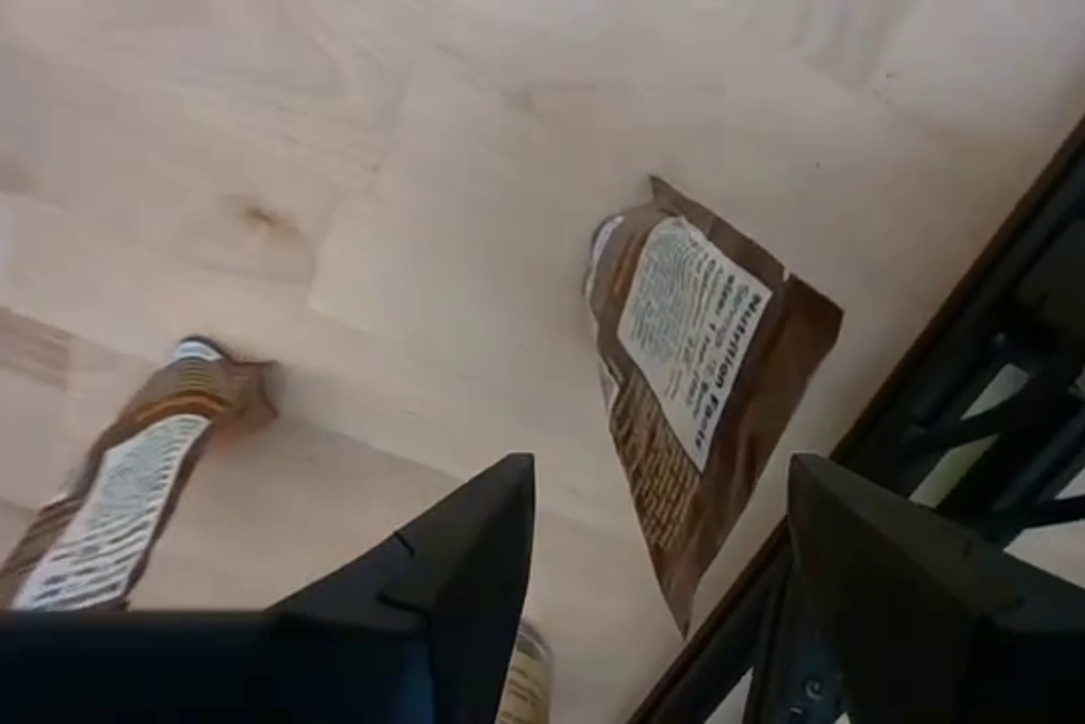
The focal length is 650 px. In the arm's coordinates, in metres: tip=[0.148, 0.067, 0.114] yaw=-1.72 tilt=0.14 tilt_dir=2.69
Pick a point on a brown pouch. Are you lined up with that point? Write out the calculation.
Brown pouch: at (702, 383)
Where the gripper would land: (655, 353)
Offset right in the image ~ 0.009 m
Offset up in the image ~ 0.003 m
Image right, in the arm's axes = (cos(yaw), sin(yaw)) = (cos(-1.72), sin(-1.72)) = (-0.149, -0.989)
Image up, in the arm's axes = (-sin(yaw), cos(yaw)) = (0.989, -0.149)
Move = offset right * image right + offset up * image up = 0.009 * (-0.149, -0.989) + 0.003 * (0.989, -0.149) = (0.002, -0.009) m
Target = tip + move = (0.148, 0.067) + (0.002, -0.009) = (0.150, 0.058) m
Distance to move = sqrt(0.002**2 + (-0.009)**2) = 0.009 m
Lined up (within 0.02 m)? 0.009 < 0.02, so yes
